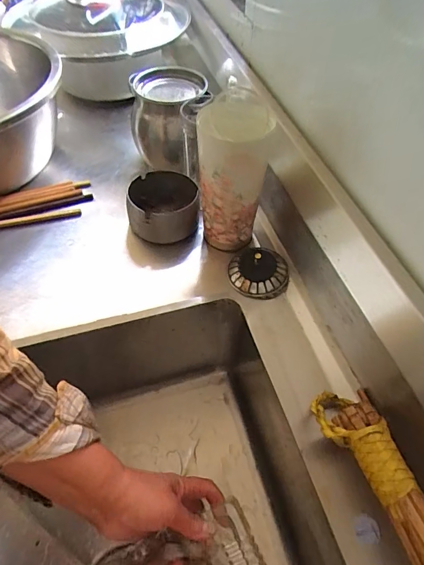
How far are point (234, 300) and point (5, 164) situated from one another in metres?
0.384

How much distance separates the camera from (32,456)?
0.330m

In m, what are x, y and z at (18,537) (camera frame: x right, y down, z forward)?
(-0.241, 0.317, 0.472)

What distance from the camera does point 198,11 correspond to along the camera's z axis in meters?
0.771

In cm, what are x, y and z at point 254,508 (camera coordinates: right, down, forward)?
(5.6, 29.5, 49.6)

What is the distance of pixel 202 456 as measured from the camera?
0.540m

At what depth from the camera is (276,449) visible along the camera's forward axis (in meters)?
0.552

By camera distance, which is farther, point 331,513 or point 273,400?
point 273,400

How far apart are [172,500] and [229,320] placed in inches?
8.70

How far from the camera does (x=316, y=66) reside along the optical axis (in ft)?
1.826

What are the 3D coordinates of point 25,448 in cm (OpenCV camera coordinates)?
(-16.1, 14.3, 32.7)

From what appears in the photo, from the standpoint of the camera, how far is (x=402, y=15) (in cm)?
53.8

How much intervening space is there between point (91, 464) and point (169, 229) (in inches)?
10.92

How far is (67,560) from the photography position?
0.463 m

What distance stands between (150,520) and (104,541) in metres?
0.179

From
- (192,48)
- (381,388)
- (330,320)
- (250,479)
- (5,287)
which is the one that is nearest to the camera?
(381,388)

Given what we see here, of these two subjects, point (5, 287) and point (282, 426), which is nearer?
point (5, 287)

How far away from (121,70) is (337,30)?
0.357 metres

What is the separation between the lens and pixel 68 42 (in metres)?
0.635

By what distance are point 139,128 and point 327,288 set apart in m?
0.367

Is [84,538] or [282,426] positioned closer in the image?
[84,538]

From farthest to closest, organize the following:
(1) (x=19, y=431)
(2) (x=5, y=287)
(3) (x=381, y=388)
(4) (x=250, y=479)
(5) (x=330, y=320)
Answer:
(4) (x=250, y=479) > (2) (x=5, y=287) > (5) (x=330, y=320) > (3) (x=381, y=388) > (1) (x=19, y=431)

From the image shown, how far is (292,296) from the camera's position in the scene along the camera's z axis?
0.464 metres
